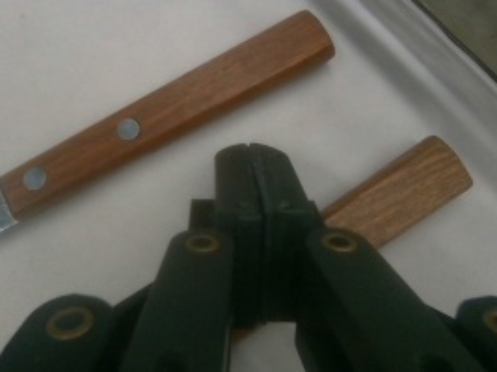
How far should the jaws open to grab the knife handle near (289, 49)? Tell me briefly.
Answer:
Close to 1.4 cm.
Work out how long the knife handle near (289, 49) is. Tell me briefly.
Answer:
I'd say 9.7 cm.
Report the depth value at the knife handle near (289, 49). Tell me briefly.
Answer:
Approximately 11.2 cm.
